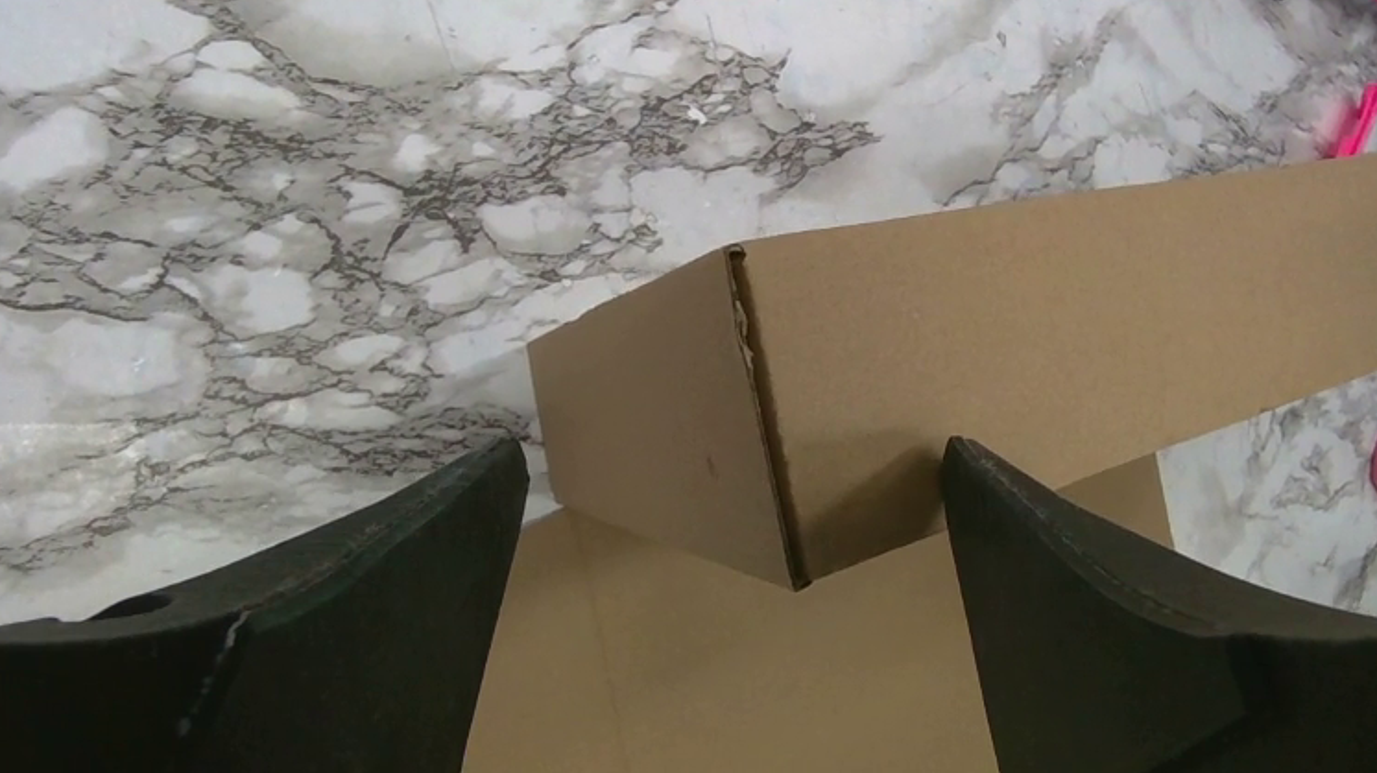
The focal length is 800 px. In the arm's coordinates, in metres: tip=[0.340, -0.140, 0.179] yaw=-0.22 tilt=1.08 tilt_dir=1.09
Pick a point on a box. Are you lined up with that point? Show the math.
Box: pixel (1075, 327)
Spot straight below the gripper: (730, 454)
Offset right in the picture ≈ 0.067 m
Offset up in the picture ≈ 0.026 m
Picture right, in the arm's axes = (cos(yaw), sin(yaw)) = (cos(-0.22), sin(-0.22)) = (0.976, -0.218)
Picture up, in the arm's axes = (-sin(yaw), cos(yaw)) = (0.218, 0.976)
Move = offset right · picture right + offset up · picture up = 0.067 · (0.976, -0.218) + 0.026 · (0.218, 0.976) = (0.071, 0.011) m
Goal = tip + move = (0.340, -0.140) + (0.071, 0.011) = (0.411, -0.129) m
Length of the move = √(0.071² + 0.011²) = 0.072 m
Lined up (within 0.02 m)? 0.072 ≥ 0.02, so no
